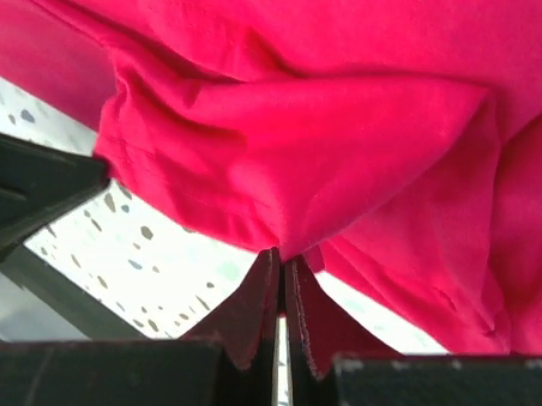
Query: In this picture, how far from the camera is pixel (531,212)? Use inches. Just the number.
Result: 6.0
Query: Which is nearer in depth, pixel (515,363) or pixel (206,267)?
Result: pixel (515,363)
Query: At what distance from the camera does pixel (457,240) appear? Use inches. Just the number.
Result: 6.6
